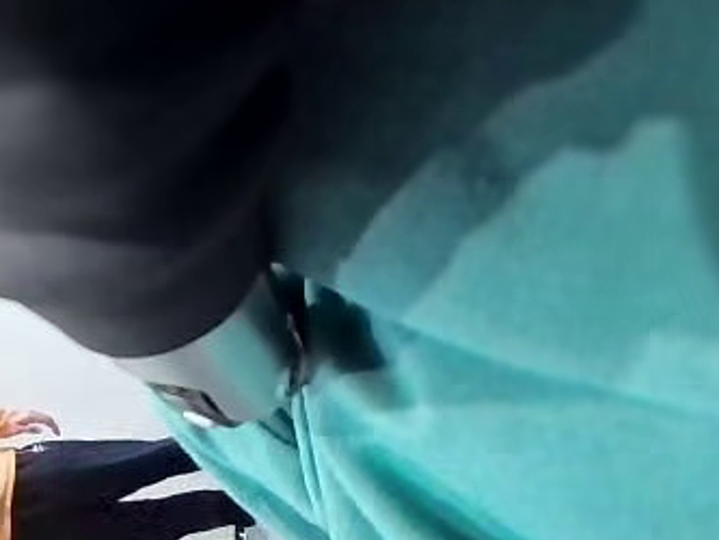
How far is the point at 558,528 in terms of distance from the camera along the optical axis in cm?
7.8

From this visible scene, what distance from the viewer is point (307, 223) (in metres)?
0.090

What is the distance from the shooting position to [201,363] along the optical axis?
9.5 cm

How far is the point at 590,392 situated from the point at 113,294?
5.6 centimetres

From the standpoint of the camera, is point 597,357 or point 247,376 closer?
point 597,357

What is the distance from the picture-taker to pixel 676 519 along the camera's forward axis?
0.232 feet

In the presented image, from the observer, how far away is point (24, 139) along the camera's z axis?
6.0cm

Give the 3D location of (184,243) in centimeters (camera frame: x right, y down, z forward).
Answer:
(-2.0, -0.3, 7.7)

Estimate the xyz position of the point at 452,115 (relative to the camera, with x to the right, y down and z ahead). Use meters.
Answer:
(0.012, -0.020, 0.089)

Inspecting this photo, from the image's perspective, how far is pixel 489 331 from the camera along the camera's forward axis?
7.9 cm

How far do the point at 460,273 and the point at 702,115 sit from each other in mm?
31

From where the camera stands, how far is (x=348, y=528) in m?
0.099

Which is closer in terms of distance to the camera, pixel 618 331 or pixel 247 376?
pixel 618 331

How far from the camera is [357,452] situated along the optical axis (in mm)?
96

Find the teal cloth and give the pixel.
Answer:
(653,411)
